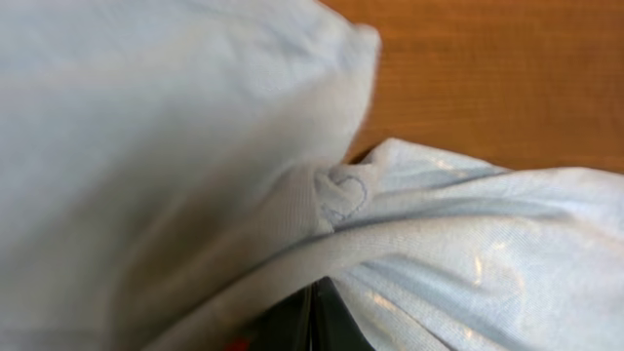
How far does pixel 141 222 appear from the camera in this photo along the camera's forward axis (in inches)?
3.79

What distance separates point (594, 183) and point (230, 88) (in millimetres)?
165

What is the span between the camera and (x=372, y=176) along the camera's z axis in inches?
4.53

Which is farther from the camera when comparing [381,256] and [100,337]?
[381,256]

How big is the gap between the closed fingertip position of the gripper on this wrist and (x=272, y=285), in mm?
12

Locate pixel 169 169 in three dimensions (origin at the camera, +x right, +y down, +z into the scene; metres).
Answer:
(-0.046, -0.002, 0.101)

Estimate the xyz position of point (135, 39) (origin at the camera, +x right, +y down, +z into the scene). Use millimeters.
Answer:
(-58, -45, 102)

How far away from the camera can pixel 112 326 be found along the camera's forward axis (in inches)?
3.53

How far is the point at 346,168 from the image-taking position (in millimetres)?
114

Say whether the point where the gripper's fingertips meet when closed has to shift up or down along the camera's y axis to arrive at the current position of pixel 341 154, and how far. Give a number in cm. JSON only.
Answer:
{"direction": "up", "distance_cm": 4.2}

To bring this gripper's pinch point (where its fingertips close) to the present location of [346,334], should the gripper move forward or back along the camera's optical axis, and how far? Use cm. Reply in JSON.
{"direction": "back", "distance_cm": 3.5}

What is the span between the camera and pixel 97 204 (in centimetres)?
9.3

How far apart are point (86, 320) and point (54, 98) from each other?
0.065 m

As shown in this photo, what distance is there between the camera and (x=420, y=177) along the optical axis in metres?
0.124

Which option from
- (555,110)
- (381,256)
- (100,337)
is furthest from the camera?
(555,110)

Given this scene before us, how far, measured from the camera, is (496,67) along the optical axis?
146mm

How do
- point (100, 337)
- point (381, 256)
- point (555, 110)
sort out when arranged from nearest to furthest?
point (100, 337)
point (381, 256)
point (555, 110)

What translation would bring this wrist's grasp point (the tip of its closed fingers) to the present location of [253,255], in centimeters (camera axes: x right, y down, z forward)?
(-1.8, -0.9, 0.5)

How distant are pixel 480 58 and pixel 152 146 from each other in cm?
14.2

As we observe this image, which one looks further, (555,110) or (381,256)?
(555,110)

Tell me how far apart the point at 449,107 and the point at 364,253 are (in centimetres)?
7.3

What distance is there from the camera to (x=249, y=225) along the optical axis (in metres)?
0.102

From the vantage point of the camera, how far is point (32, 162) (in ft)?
0.291

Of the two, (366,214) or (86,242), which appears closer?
(86,242)

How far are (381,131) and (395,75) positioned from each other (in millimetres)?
25

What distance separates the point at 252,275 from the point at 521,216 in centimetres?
11.2

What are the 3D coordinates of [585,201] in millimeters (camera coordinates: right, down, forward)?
(124, 11, 143)
